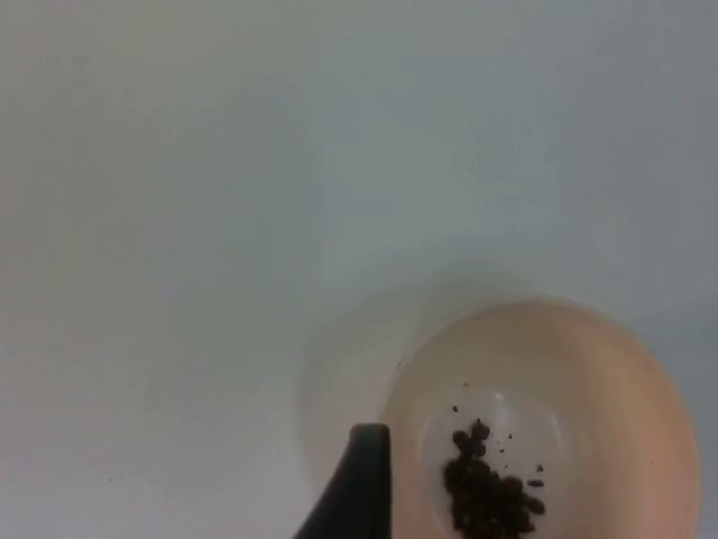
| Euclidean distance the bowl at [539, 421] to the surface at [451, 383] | 0.050 m |
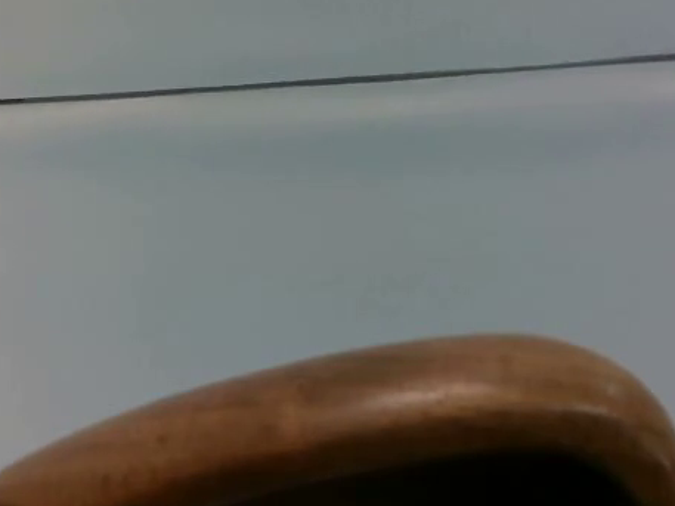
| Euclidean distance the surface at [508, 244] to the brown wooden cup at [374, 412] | 0.399 m |
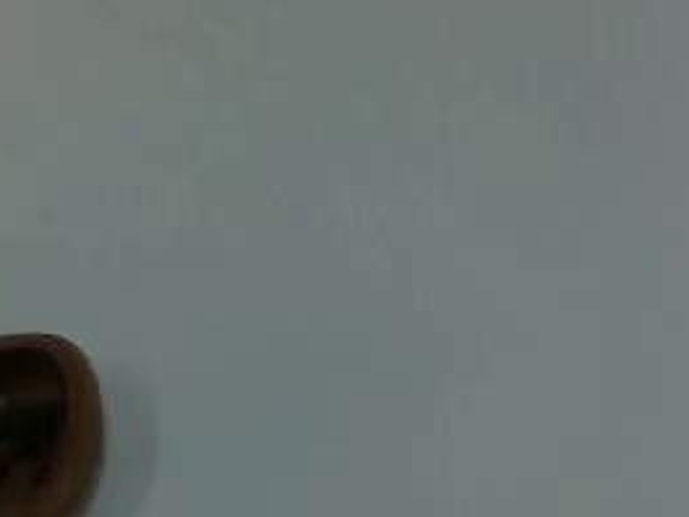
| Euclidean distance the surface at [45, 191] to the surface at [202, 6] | 0.121 m |
